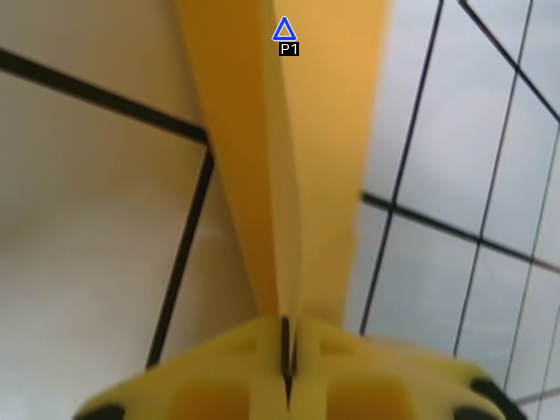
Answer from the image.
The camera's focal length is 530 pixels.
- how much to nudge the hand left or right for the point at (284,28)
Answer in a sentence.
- Laterally, the point at (284,28) lies away from the gripper tips by 1 mm left.
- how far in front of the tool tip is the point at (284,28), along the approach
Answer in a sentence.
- The fingertips would draw even with the point at (284,28) after a forward move of 89 mm.
